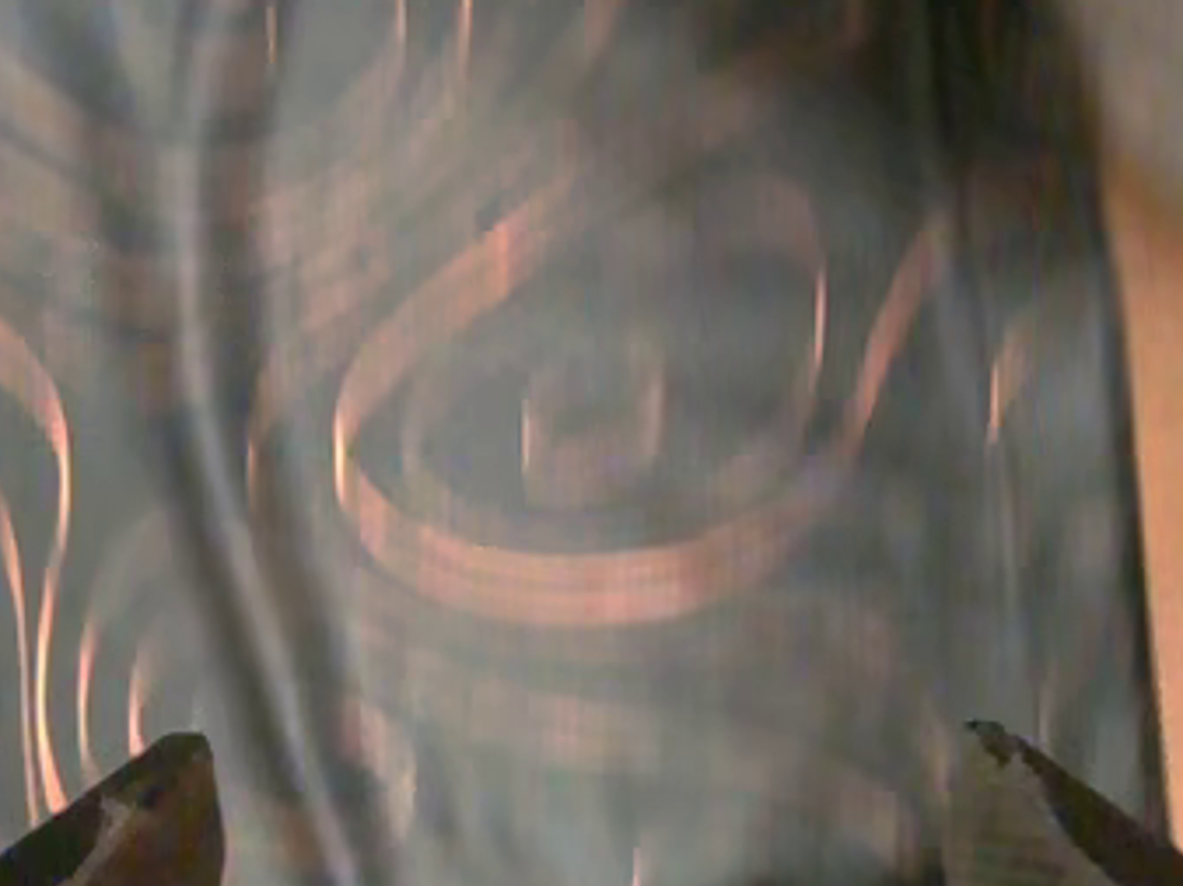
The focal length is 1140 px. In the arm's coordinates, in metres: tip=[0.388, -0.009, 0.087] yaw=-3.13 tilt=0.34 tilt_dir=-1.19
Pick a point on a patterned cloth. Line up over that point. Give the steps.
Patterned cloth: pixel (512, 309)
Spot straight below the gripper: (650, 555)
Error right in the picture ≈ -0.023 m
Error up in the picture ≈ 0.041 m
Picture right, in the arm's axes = (cos(yaw), sin(yaw)) = (cos(-3.13), sin(-3.13)) = (-1.000, -0.012)
Picture up, in the arm's axes = (-sin(yaw), cos(yaw)) = (0.012, -1.000)
Move = error right × picture right + error up × picture up = -0.023 × (-1.000, -0.012) + 0.041 × (0.012, -1.000) = (0.023, -0.041) m
New position = tip + move = (0.388, -0.009) + (0.023, -0.041) = (0.411, -0.050) m
Distance to move = √(0.023² + (-0.041)²) = 0.047 m
Lined up to begin with (within 0.02 m)? 0.047 ≥ 0.02, so no
